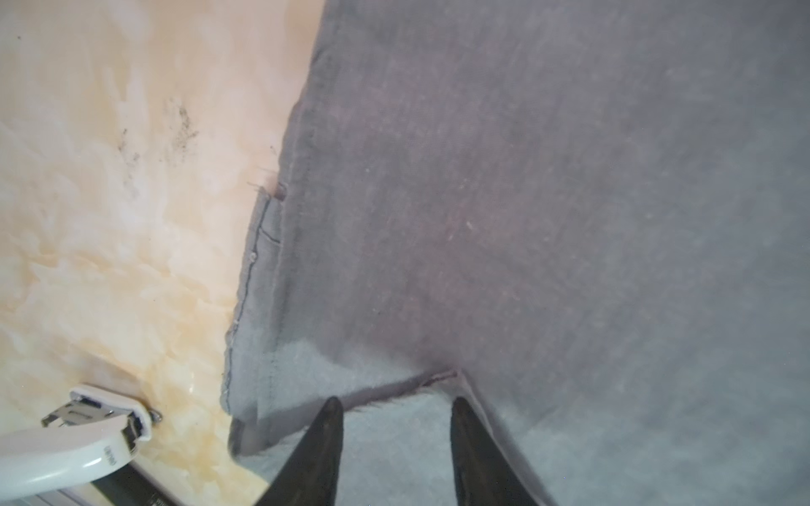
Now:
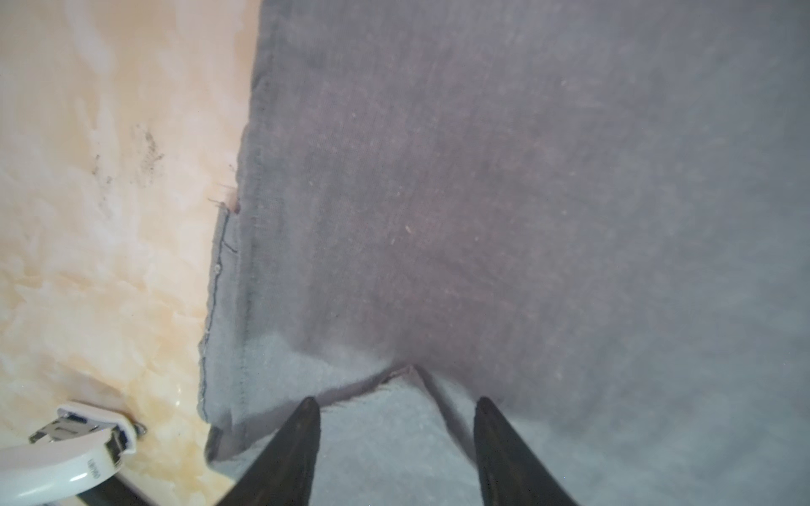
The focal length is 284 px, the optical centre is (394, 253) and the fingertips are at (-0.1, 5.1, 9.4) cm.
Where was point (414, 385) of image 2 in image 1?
[459, 389]
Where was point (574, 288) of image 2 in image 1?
[650, 297]
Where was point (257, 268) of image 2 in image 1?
[298, 259]
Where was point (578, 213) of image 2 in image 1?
[664, 217]
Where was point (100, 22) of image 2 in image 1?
out of view
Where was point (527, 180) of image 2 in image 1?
[612, 178]
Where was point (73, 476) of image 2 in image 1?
[87, 462]
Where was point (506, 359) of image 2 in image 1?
[564, 368]
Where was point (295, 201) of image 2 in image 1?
[346, 189]
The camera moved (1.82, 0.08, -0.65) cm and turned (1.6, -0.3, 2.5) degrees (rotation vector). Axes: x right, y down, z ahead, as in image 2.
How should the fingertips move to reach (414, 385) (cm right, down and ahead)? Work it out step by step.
In image 1: (459, 389)
Lens distortion: small
Without the rotation = (459, 389) rotated by (-1.6, 0.3, -2.5) degrees = (468, 396)
Disparity in x = 468 - 414 = 54 px
Pixels from centre = 468 - 394 = 74 px
Depth = (focal length * move right - pixels from centre * move ahead) / disparity = (284 * 1.82 - 74 * (-0.65)) / 54 = (516.88 - (-48.1)) / 54 = 564.98 / 54 = 10.5 cm
Right of the camera ~ 0.7 cm
Down from the camera ~ 4.6 cm
Offset = (right, down, depth) - fingertips = (0.7, 4.6, 10.5) - (-0.1, 5.1, 9.4) = (0.8, -0.5, 1.1) cm
Between the fingers? maybe
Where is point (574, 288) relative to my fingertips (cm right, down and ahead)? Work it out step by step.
In image 1: (650, 297)
Lens distortion: small
Without the rotation = (650, 297) rotated by (-1.6, 0.3, -2.5) degrees = (656, 294)
Disparity in x = 656 - 574 = 82 px
Pixels from centre = 656 - 394 = 262 px
Depth = (focal length * move right - pixels from centre * move ahead) / disparity = (284 * 1.82 - 262 * (-0.65)) / 82 = (516.88 - (-170.3)) / 82 = 687.18 / 82 = 8.4 cm
Right of the camera = (x - centre x) * depth / focal length = (574 - 394) * 8.4 / 284 = 5.3 cm
Down from the camera = (y - centre y) * depth / focal length = (288 - 253) * 8.4 / 284 = 1.0 cm
Offset = (right, down, depth) - fingertips = (5.3, 1.0, 8.4) - (-0.1, 5.1, 9.4) = (5.4, -4.1, -1.0) cm
Between the fingers? no
